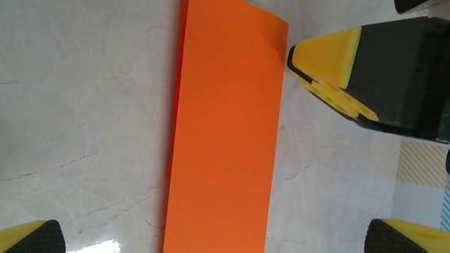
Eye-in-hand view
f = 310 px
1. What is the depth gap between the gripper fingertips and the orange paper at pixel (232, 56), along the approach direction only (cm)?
11.9 cm forward.
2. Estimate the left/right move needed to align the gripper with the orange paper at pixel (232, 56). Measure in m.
Looks like 0.013 m to the right.
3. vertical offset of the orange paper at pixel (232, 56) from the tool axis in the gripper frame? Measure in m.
Move 0.022 m up.
